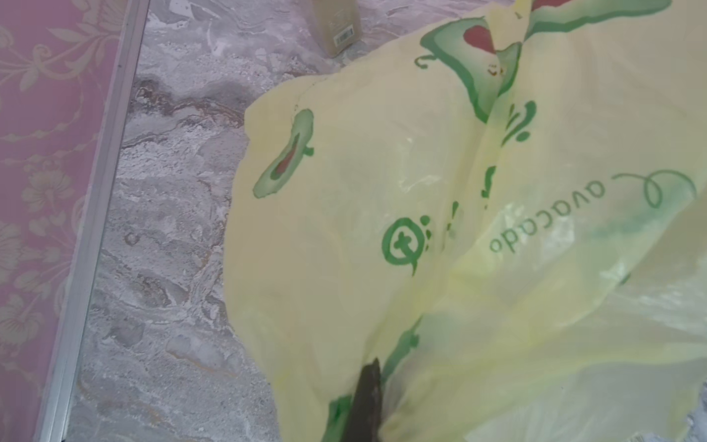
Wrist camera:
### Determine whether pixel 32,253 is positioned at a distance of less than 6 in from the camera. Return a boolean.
False

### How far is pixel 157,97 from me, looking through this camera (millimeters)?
351 mm

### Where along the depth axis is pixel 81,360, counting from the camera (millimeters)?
324 mm

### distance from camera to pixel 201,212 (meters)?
0.328 m

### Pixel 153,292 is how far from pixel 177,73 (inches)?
8.0 in

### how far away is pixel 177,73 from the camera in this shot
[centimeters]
35.2 cm

